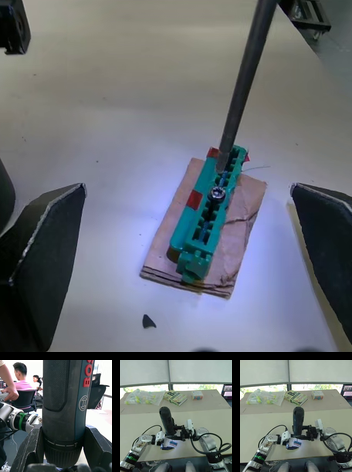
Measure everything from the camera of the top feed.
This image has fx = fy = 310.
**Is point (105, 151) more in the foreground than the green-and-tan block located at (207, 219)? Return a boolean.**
false

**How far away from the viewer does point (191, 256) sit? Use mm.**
86 mm

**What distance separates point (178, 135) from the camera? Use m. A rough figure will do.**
0.14 m

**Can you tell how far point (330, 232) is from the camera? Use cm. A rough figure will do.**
8 cm

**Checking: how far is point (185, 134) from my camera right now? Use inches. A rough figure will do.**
5 in

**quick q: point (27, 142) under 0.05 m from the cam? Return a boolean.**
false

